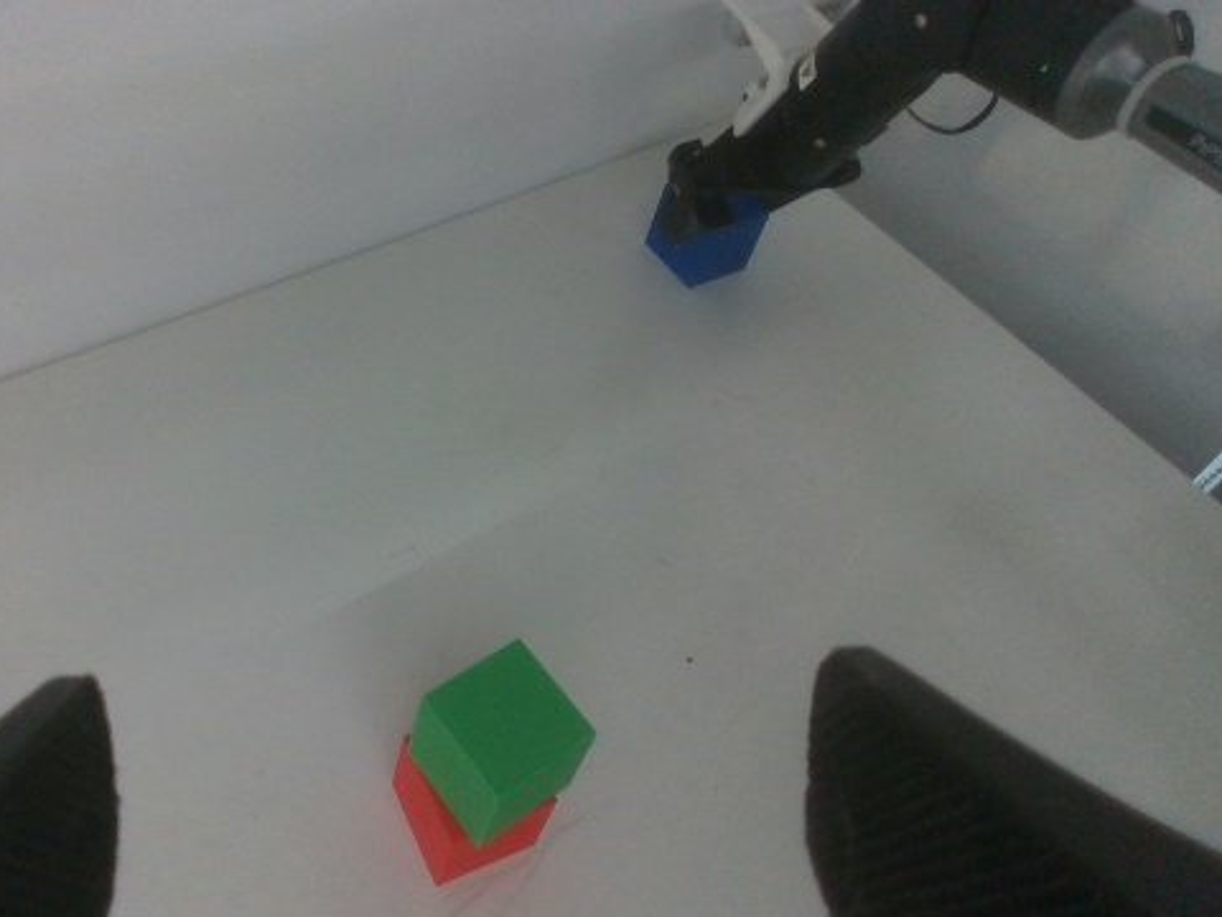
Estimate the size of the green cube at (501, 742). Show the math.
Actual size ≈ 5.8 cm
Opposite edges: (456, 677), (542, 800)
Size in pixels = sqrt((542 - 456)^2 + (800 - 677)^2) = 150 px
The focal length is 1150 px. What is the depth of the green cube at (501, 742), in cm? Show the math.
Distance = focal length * actual size / size in pixels = 1150 * 5.8 / 150 = 44.5 cm
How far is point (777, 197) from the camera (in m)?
0.69
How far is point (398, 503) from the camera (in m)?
0.66
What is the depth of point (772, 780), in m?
0.56
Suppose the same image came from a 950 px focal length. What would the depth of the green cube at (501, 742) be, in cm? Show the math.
Distance = focal length * actual size / size in pixels = 950 * 5.8 / 150 = 36.7 cm
